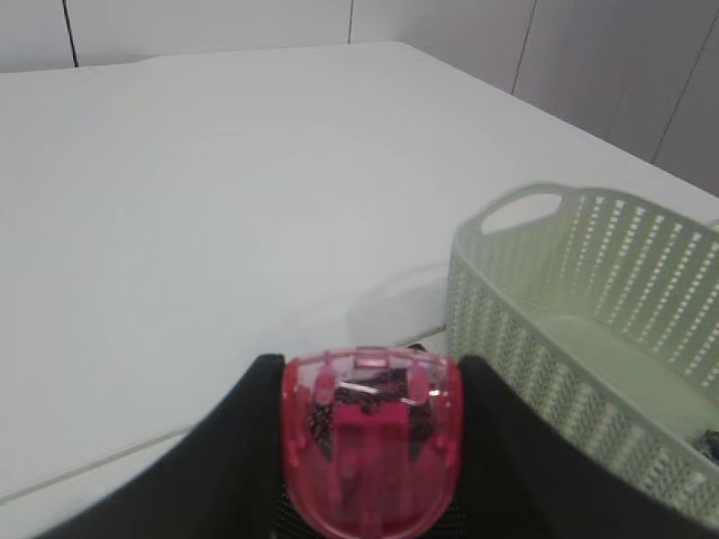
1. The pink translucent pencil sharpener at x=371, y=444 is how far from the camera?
~10.8 cm
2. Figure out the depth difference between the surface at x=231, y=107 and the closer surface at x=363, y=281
~24.0 cm
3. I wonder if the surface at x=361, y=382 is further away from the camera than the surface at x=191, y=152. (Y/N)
N
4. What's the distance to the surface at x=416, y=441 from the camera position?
~10.7 cm
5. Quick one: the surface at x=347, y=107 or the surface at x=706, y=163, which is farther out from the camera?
The surface at x=706, y=163
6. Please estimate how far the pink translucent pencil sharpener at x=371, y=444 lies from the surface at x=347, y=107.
~59.9 cm
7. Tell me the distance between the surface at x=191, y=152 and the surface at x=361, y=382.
~47.0 cm
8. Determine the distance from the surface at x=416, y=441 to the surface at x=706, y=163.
~172.6 cm
